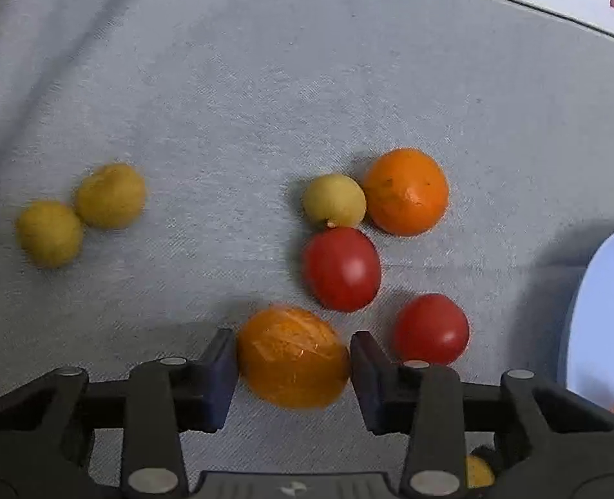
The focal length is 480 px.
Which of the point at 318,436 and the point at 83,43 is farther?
the point at 83,43

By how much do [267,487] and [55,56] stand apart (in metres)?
0.23

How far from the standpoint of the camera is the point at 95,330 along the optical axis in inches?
6.91

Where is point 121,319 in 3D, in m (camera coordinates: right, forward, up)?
(-0.074, 0.180, -0.028)

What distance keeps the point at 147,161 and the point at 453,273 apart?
15.2 cm

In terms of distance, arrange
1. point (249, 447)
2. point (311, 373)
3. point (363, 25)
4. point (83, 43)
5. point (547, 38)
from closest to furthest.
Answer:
1. point (311, 373)
2. point (249, 447)
3. point (83, 43)
4. point (363, 25)
5. point (547, 38)

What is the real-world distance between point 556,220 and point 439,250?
85 millimetres

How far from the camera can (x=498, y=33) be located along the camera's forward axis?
292mm

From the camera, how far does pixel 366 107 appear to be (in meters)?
0.24

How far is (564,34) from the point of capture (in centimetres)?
31.3

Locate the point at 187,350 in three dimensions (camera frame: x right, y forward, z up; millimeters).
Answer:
(-47, 182, -40)

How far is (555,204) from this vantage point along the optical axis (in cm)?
25.3

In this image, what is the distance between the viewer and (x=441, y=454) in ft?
0.23

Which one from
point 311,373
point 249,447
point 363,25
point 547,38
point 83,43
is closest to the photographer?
point 311,373

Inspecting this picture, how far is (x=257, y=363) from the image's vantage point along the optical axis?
0.479 ft

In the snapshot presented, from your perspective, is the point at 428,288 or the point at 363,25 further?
the point at 363,25

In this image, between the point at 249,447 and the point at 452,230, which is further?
the point at 452,230

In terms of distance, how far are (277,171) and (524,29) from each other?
23.2cm

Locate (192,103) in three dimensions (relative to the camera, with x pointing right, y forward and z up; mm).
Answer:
(-55, 219, 70)

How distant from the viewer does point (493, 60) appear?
280 mm

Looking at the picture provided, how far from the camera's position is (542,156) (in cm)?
26.2

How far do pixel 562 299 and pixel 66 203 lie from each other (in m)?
0.25

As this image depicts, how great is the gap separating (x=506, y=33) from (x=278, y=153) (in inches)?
7.96
